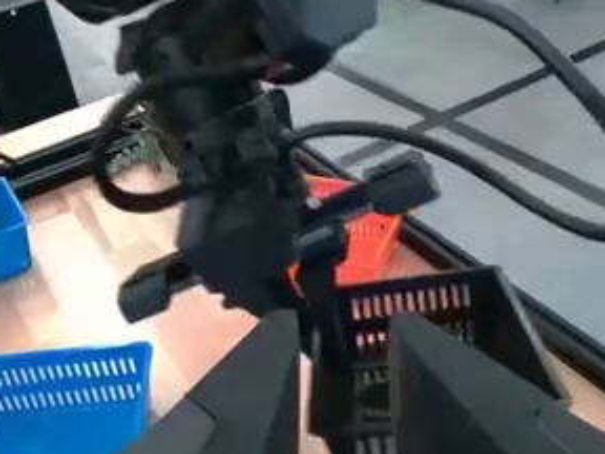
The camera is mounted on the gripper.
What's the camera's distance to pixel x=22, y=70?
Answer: About 2462 mm
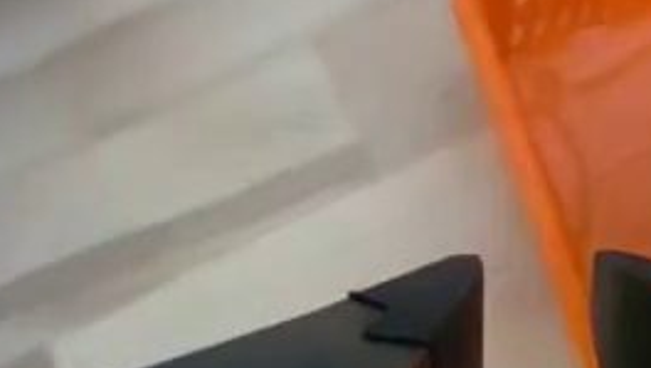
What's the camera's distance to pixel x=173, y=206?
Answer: About 245 mm
